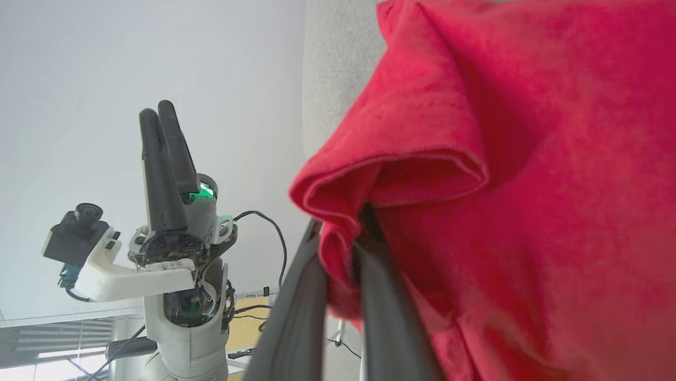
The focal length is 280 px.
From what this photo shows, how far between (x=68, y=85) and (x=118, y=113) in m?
0.10

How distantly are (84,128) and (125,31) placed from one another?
217mm

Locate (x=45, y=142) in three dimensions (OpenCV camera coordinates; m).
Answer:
(-0.605, -0.098, 0.542)

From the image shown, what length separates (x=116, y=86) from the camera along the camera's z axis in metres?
0.55

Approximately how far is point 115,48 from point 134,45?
0.04 meters

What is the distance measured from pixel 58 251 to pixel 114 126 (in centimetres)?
49.0

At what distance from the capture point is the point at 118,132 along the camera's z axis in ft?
1.89

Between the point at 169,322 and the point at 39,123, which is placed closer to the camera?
the point at 169,322

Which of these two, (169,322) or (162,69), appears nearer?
(169,322)

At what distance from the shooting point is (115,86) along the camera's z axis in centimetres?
55.0

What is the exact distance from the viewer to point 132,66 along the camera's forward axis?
21.56 inches

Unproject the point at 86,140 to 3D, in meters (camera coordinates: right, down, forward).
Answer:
(-0.532, -0.106, 0.564)

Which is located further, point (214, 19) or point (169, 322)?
point (214, 19)

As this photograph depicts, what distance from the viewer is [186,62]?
0.57 m

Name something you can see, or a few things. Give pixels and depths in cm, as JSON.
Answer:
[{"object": "pale wall", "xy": [66, 68], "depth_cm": 51.7}]

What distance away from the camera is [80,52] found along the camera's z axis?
516mm

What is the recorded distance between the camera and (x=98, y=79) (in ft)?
1.77

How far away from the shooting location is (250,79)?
24.02 inches
